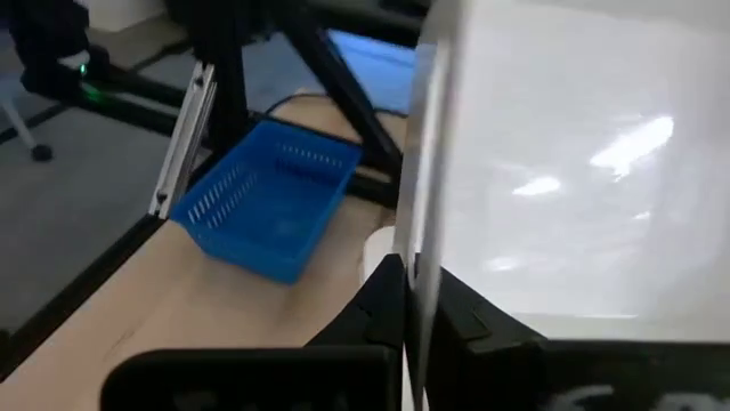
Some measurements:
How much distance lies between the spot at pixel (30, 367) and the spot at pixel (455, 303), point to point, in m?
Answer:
Straight line: 0.311 m.
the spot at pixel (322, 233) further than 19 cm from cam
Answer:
Yes.
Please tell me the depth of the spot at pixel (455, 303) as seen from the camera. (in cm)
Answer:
7.3 cm.
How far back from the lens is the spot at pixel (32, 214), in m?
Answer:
1.366 m or so.
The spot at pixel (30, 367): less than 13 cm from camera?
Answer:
No.
